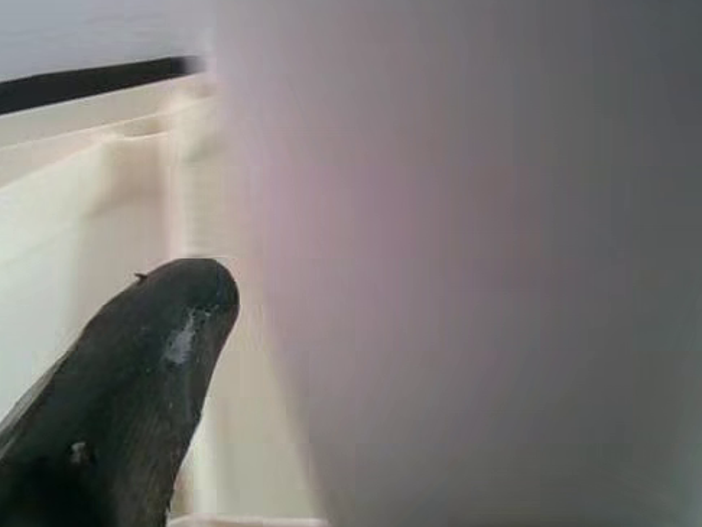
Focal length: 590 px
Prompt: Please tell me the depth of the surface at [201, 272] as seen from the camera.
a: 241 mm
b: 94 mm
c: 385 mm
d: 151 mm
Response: b

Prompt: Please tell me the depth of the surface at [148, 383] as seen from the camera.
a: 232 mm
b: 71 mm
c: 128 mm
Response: b

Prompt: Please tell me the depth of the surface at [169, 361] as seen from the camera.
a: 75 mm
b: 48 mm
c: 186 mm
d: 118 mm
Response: a

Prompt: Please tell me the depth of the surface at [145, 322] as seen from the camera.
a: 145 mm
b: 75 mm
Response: b

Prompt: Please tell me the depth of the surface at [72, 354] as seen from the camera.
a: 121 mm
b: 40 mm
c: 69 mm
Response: c

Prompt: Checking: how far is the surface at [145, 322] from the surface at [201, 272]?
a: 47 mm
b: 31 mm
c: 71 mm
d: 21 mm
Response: d

